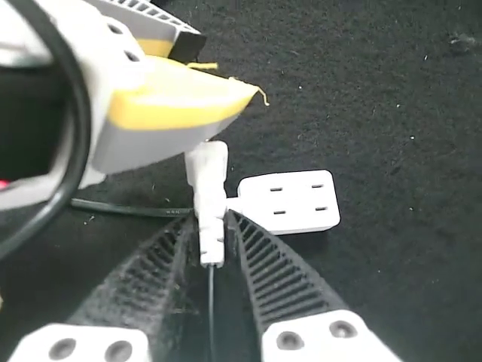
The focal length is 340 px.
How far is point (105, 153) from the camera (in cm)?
8.4
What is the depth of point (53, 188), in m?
0.077
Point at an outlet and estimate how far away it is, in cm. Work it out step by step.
Position in the image: (290, 203)
Edges: (235, 208), (336, 198)
Size in pixels = √((336 − 235)² + (208 − 198)²) = 101 px
Actual size ≈ 5.1 cm
Distance = focal length × actual size / size in pixels = 340 × 5.1 / 101 = 17.2 cm
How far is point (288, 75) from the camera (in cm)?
21.6
